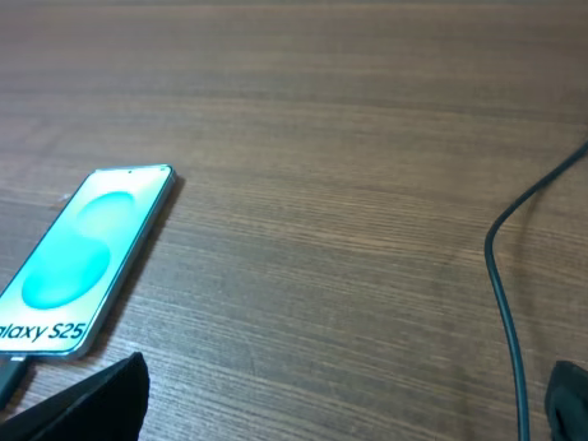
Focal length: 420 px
Ignoring sideways offset, the phone at (44, 318) is ahead of the fingertips along the approach axis by 103 millimetres.
Measured against the claw, the phone at (44, 318) lies left.
